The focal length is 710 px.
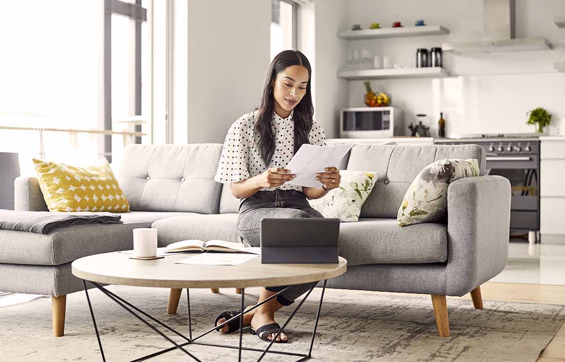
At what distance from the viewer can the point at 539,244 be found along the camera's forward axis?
6020 mm

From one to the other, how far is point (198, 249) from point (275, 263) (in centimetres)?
34

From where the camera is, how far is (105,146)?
521 cm

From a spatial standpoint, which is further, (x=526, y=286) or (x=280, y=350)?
(x=526, y=286)

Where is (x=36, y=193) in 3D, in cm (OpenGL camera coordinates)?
(-123, -6, -354)

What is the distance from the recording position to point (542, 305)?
3.36 m

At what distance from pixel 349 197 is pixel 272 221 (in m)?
1.28

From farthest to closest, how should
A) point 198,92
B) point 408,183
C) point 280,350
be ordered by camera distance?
point 198,92, point 408,183, point 280,350

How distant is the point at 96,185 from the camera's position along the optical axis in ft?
11.8

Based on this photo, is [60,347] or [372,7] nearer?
[60,347]

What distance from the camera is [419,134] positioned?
22.8ft

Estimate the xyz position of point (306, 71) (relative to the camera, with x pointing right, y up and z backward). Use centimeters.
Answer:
(10, 44, -283)

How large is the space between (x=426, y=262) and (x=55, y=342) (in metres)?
1.43

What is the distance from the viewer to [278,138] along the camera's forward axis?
2967 millimetres

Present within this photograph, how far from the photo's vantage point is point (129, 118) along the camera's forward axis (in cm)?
521

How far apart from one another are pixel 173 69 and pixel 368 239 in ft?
8.67

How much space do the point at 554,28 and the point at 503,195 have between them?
4080 mm

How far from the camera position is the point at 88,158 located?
528cm

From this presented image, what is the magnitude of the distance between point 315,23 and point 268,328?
453 cm

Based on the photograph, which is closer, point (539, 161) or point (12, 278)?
point (12, 278)

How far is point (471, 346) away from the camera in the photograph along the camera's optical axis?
2.54 meters

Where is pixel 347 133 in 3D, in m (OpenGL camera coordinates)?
(0.65, 0.47, -7.03)

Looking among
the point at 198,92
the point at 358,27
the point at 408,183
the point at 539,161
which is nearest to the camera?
the point at 408,183
